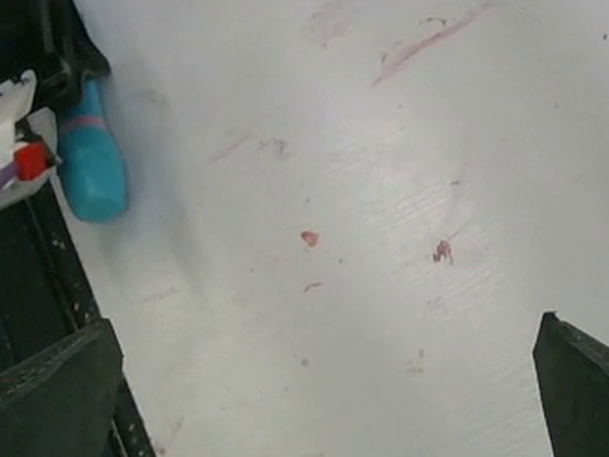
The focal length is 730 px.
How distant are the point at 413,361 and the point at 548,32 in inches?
10.07

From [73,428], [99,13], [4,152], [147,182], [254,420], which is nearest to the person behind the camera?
[73,428]

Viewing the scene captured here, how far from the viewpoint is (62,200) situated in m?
0.569

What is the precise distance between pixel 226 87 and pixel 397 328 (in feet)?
0.749

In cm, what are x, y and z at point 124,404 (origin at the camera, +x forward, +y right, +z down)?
(50.8, -12.3, 12.2)

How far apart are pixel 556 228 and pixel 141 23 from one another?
36.5 centimetres

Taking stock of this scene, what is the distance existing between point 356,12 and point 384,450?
1.060 ft

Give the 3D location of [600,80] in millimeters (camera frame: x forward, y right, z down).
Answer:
(495, 207, -104)

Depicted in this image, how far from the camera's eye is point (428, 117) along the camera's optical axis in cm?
51.7

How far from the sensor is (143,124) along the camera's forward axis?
22.51 inches

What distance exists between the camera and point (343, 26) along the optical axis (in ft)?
1.825

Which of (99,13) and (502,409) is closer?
(502,409)

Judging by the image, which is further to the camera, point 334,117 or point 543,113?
point 334,117

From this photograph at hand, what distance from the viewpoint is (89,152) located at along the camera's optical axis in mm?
493

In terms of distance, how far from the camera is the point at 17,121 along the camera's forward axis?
0.438 m

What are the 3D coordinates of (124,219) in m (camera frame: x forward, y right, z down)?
(0.550, -0.132, -0.007)

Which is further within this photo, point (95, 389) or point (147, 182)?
point (147, 182)

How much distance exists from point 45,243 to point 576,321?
1.272ft

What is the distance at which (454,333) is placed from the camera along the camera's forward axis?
467 millimetres

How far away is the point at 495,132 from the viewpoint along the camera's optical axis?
502 millimetres

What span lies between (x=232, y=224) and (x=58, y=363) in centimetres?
40.6

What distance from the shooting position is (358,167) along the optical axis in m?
0.518

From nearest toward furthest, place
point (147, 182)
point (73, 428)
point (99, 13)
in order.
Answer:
point (73, 428)
point (147, 182)
point (99, 13)
